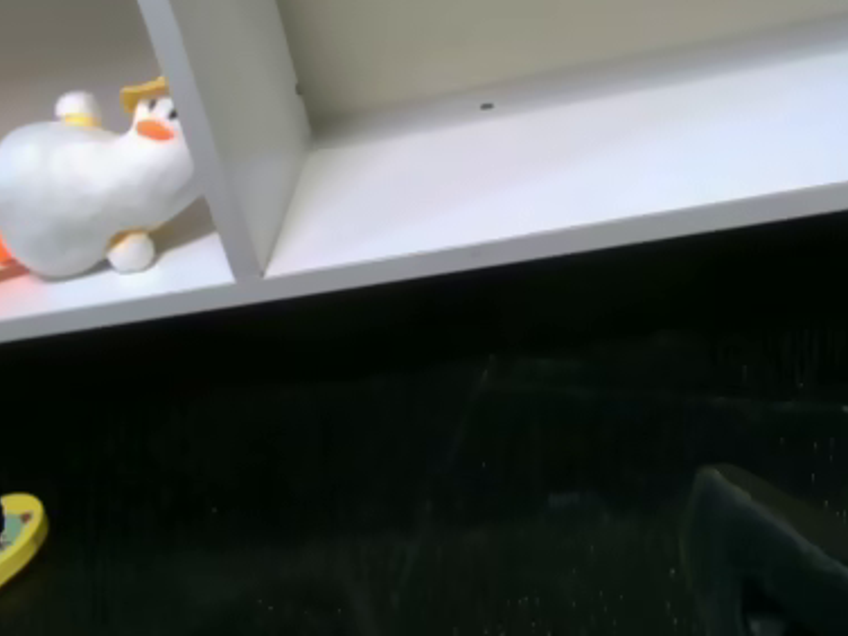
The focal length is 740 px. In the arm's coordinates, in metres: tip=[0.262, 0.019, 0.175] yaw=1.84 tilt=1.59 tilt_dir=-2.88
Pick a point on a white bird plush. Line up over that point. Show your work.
White bird plush: pixel (86, 186)
Going straight down, the gripper lands: below the picture
Error right in the picture ≈ -0.137 m
Error up in the picture ≈ 0.237 m
Picture right, in the arm's axes = (cos(yaw), sin(yaw)) = (cos(1.84), sin(1.84)) = (-0.266, 0.964)
Picture up, in the arm's axes = (-sin(yaw), cos(yaw)) = (-0.964, -0.266)
Move = error right × picture right + error up × picture up = -0.137 × (-0.266, 0.964) + 0.237 × (-0.964, -0.266) = (-0.192, -0.195) m
Target = tip + move = (0.262, 0.019) + (-0.192, -0.195) = (0.070, -0.176) m
Distance to move = √((-0.192)² + (-0.195)²) = 0.274 m
Lined up before moving (within 0.02 m)? 0.274 ≥ 0.02, so no
